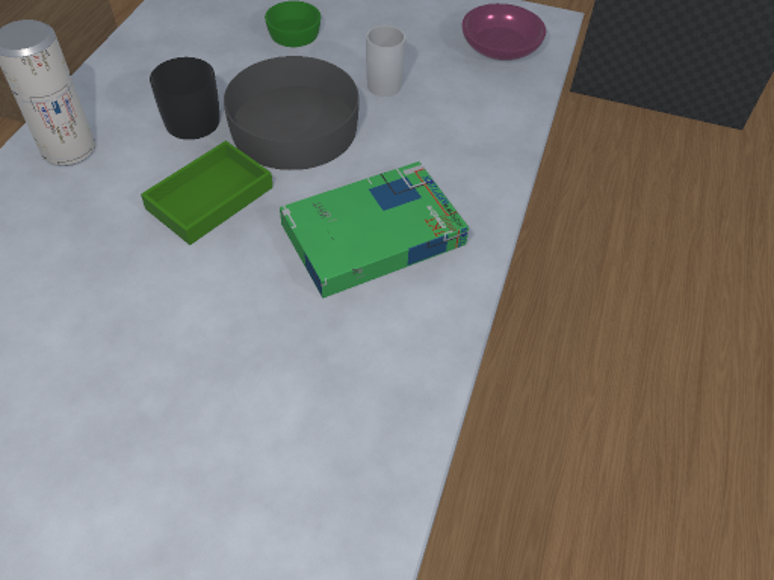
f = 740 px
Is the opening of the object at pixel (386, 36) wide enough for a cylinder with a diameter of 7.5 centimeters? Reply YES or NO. NO
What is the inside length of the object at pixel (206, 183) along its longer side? Around 9.7 centimeters
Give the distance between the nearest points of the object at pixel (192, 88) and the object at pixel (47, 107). Around 6.8 centimeters
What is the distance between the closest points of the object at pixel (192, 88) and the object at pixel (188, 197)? Around 3.7 centimeters
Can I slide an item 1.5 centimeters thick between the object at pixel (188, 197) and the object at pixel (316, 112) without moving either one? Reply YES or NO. NO
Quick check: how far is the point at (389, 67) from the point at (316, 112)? Around 9.1 centimeters
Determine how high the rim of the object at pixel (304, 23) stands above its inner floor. Around 2.0 centimeters
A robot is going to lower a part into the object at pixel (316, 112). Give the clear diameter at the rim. Around 13.4 centimeters
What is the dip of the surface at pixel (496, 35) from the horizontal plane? Around 1°
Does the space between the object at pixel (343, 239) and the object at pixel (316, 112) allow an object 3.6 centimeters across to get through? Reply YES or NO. YES
